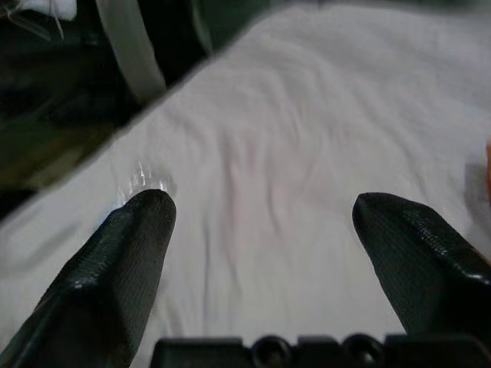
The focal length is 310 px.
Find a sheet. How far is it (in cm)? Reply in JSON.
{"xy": [333, 103], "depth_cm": 46.8}
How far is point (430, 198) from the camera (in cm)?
32.5
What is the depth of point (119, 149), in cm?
47.7
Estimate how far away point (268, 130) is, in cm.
44.6
